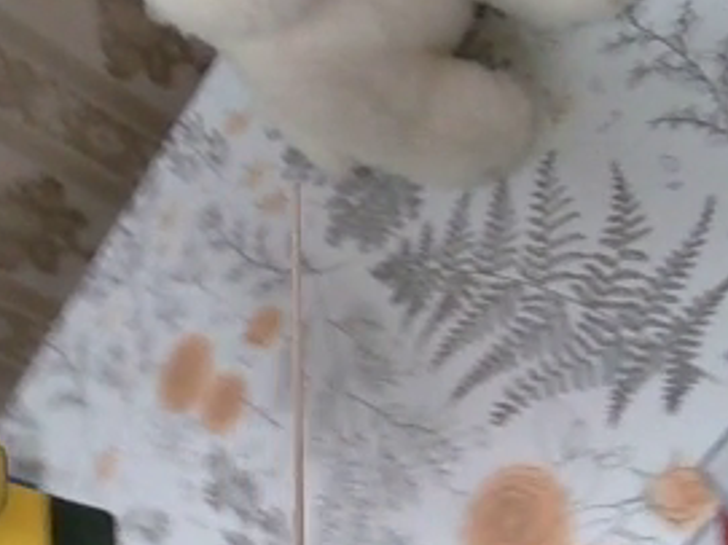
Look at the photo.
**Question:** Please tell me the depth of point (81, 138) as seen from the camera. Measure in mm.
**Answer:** 656 mm

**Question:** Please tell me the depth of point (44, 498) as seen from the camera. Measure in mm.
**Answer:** 288 mm

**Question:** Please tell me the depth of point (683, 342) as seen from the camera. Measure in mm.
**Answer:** 325 mm

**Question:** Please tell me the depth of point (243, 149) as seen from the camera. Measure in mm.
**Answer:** 552 mm

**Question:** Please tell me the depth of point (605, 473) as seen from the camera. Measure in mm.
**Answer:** 323 mm

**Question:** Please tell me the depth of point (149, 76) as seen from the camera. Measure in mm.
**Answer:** 664 mm

